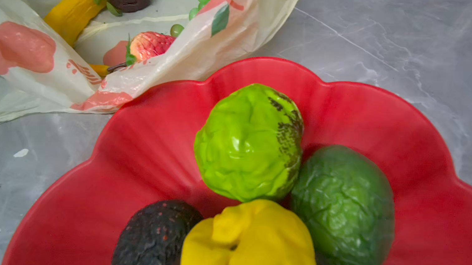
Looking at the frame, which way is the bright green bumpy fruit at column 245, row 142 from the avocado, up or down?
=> up
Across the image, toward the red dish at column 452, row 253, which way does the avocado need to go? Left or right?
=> right
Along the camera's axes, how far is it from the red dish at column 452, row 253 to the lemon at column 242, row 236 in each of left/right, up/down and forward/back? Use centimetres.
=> left: 11, then up: 2, then back: 3
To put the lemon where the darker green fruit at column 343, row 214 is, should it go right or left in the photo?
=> right
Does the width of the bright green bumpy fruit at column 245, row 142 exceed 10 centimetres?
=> No.
